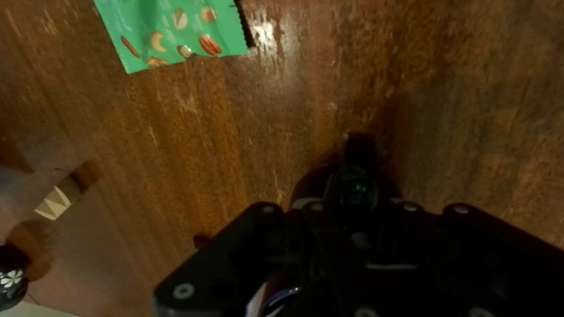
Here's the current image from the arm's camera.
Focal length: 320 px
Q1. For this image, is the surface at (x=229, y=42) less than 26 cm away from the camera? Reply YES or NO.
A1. YES

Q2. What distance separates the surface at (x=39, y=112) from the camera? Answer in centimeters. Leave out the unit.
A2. 29.6

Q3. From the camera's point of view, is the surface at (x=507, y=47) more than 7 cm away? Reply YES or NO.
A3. YES

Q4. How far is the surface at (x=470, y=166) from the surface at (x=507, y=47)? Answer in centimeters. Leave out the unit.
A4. 7.7

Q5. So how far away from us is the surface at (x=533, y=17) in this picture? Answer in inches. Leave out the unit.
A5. 6.1

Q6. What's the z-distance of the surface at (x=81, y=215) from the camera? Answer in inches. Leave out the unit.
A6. 15.2

